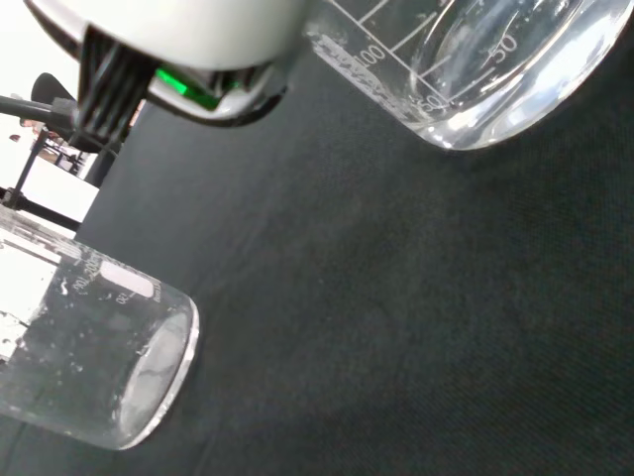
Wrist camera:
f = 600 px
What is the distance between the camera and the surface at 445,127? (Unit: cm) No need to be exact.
14 centimetres
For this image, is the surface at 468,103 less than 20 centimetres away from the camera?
Yes
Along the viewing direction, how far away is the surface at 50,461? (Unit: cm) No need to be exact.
30 centimetres
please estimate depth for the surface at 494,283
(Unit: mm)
119 millimetres
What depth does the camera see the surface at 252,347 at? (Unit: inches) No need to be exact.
7 inches
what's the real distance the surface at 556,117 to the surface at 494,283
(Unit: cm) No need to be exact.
4 centimetres
